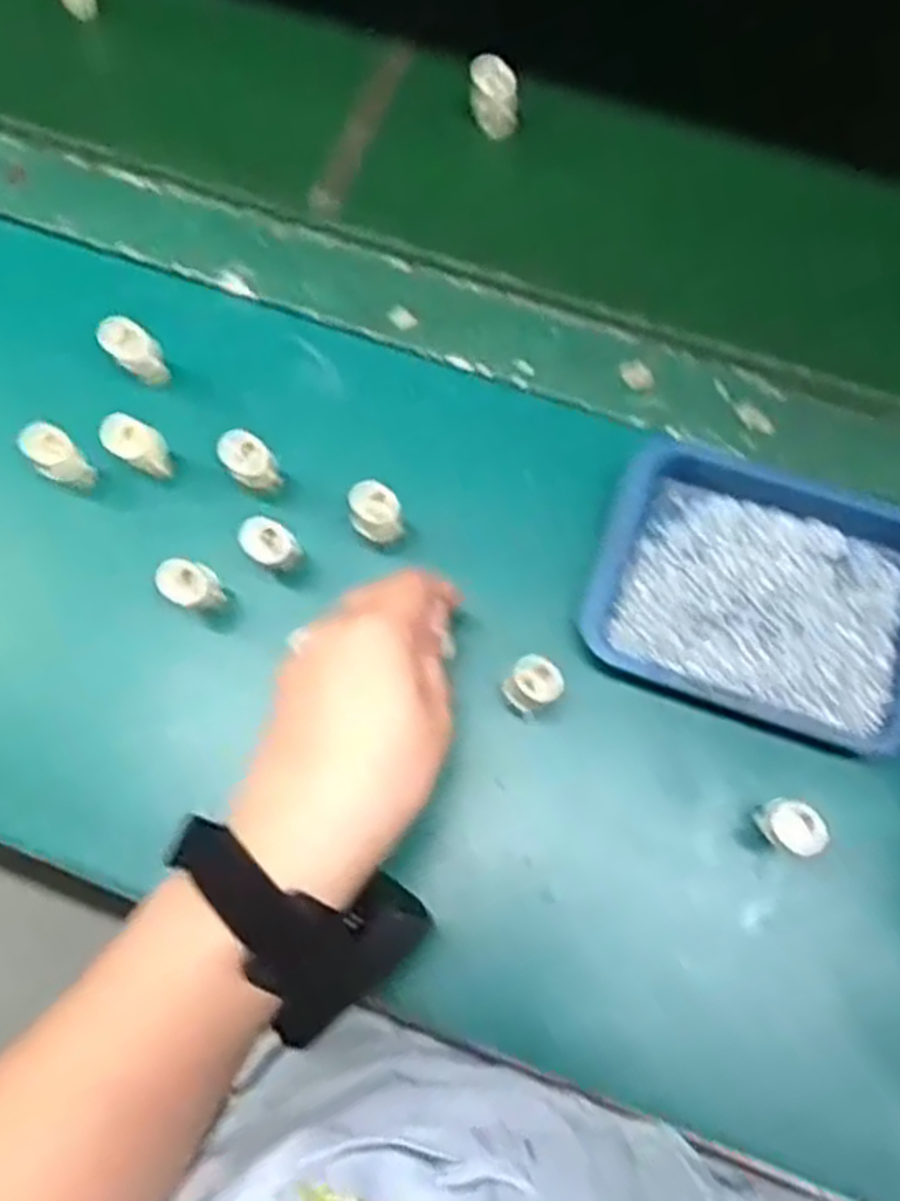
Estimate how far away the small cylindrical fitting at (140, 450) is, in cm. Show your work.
Edges: (101, 422), (174, 467)
True size ≈ 4.4 cm
Size in the image = √((174 - 101)² + (467 - 422)²) = 86 px
Focal length ≈ 990 px
Distance = focal length · true size / size in the image = 990 · 4.4 / 86 = 50.7 cm
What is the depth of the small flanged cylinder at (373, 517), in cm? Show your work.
Edges: (377, 480), (377, 545)
True size ≈ 3.2 cm
Size in the image = 545 - 480 = 65 px
Distance = focal length · true size / size in the image = 990 · 3.2 / 65 = 48.7 cm
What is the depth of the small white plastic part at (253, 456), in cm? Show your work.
Edges: (226, 431), (274, 491)
True size ≈ 3.8 cm
Size in the image = √((274 - 226)² + (491 - 431)²) = 77 px
Distance = focal length · true size / size in the image = 990 · 3.8 / 77 = 48.9 cm
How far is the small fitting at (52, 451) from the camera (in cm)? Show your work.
Edges: (31, 422), (86, 490)
True size ≈ 4.4 cm
Size in the image = √((86 - 31)² + (490 - 422)²) = 87 px
Distance = focal length · true size / size in the image = 990 · 4.4 / 87 = 50.1 cm
